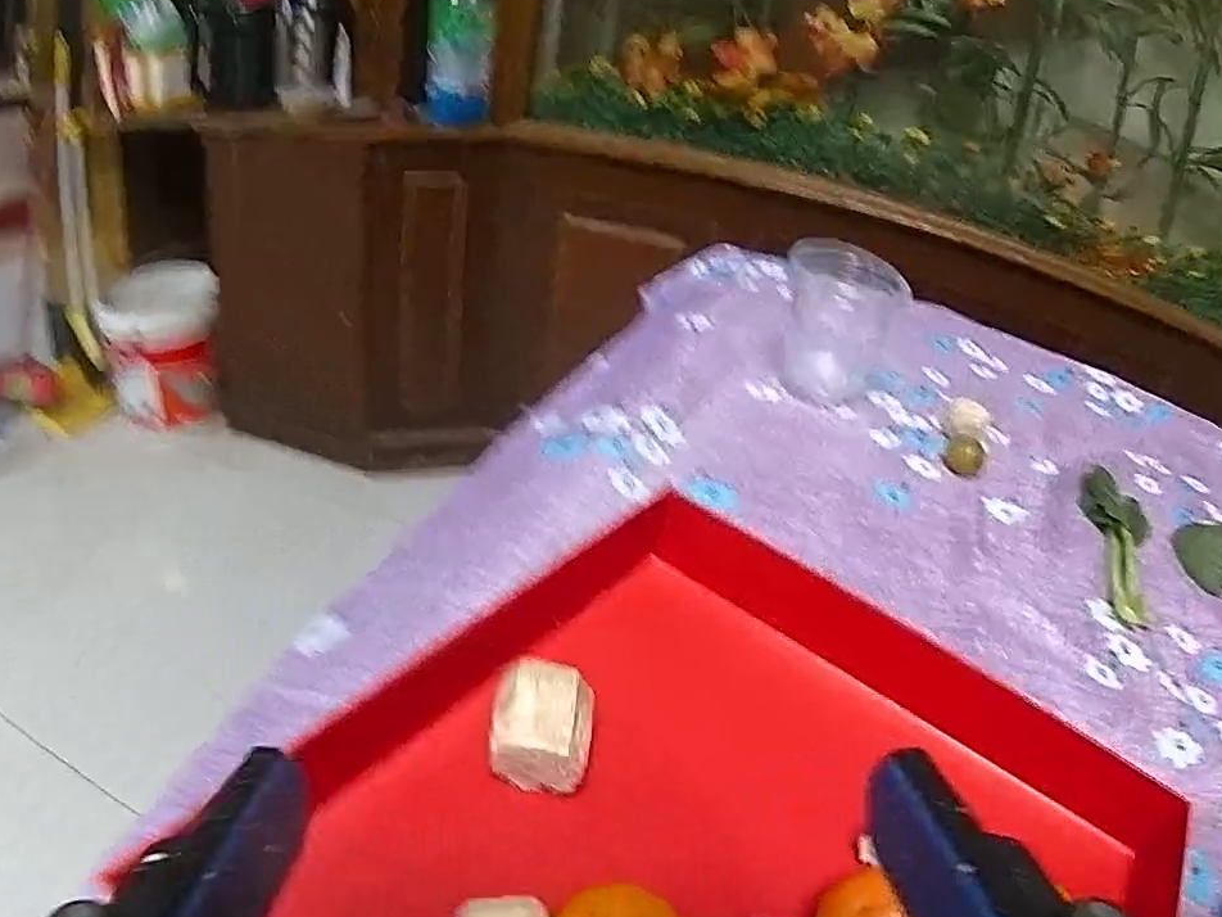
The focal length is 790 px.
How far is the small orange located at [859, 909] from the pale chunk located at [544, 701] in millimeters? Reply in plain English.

The segment joining the small orange located at [859, 909] and the pale chunk located at [544, 701] has a length of 103 mm.

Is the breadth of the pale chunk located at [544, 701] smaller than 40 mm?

yes

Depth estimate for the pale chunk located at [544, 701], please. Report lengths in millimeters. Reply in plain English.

From the viewpoint of this photo, the pale chunk located at [544, 701] is 216 mm away.

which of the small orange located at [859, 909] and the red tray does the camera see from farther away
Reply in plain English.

Measured from the camera, the farther of the small orange located at [859, 909] and the red tray is the red tray.

